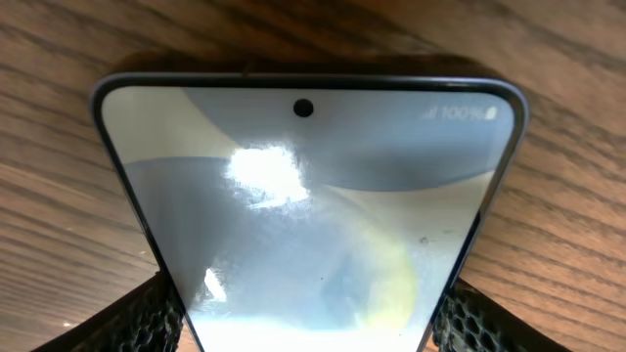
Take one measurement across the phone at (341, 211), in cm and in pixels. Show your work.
Physical span ≈ 7.5 cm
Edges: (135, 211), (486, 211)
Span in the image = 486 − 135 = 351 px
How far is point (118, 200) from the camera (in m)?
0.078
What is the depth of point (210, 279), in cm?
8.0
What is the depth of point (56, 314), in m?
0.109
